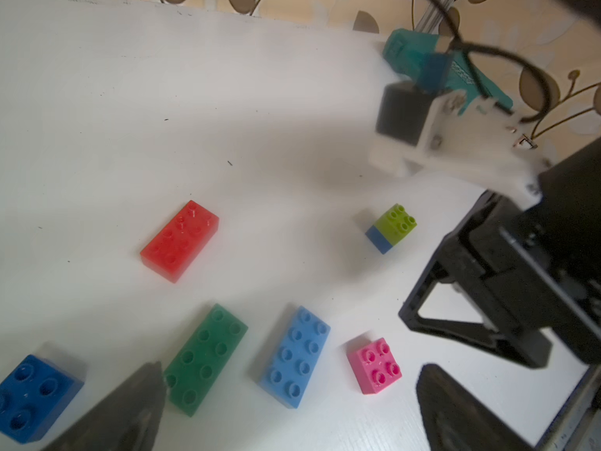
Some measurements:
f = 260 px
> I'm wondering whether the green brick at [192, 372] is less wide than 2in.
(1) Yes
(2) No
1
